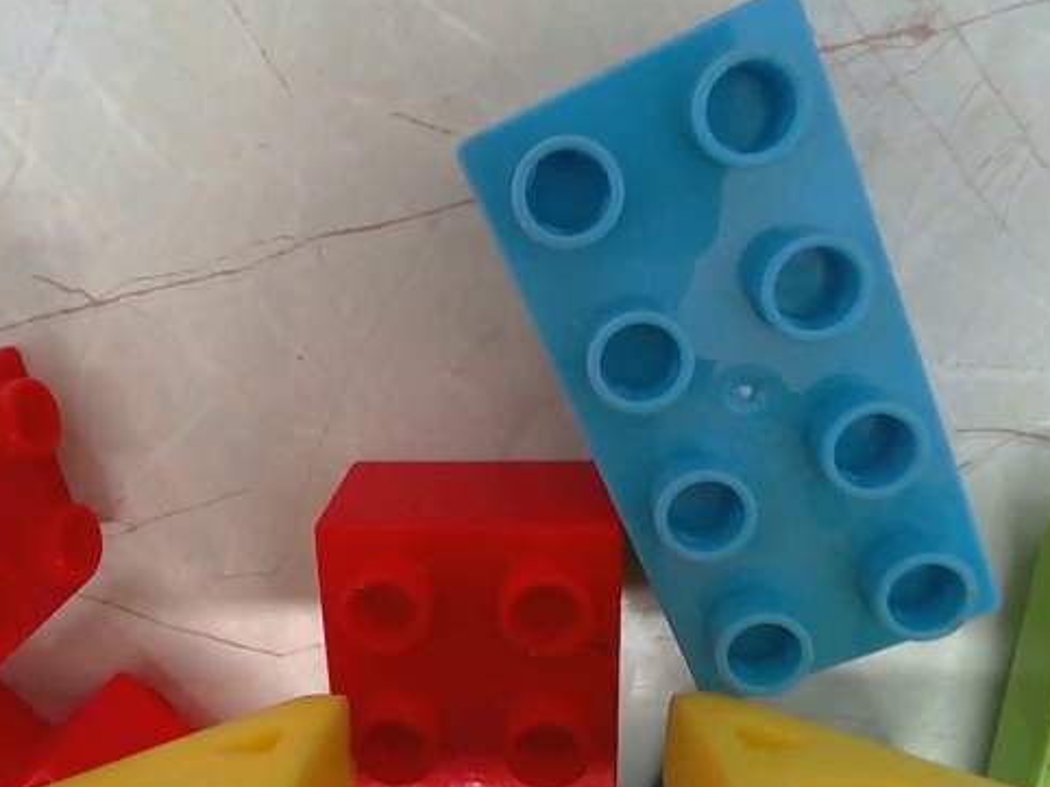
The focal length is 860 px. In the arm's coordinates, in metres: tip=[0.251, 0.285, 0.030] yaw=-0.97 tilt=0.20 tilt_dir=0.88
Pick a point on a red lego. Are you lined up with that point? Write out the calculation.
Red lego: at (471, 576)
Going straight down, the gripper lands at: (506, 737)
Error right in the image ≈ -0.003 m
Error up in the image ≈ 0.019 m
Image right, in the arm's axes = (cos(yaw), sin(yaw)) = (cos(-0.97), sin(-0.97)) = (0.565, -0.825)
Image up, in the arm's axes = (-sin(yaw), cos(yaw)) = (0.825, 0.565)
Move = error right × image right + error up × image up = -0.003 × (0.565, -0.825) + 0.019 × (0.825, 0.565) = (0.014, 0.013) m
New position = tip + move = (0.251, 0.285) + (0.014, 0.013) = (0.265, 0.298) m
Length of the move = √(0.014² + 0.013²) = 0.019 m
Lined up (within 0.02 m)? 0.019 < 0.02, so yes
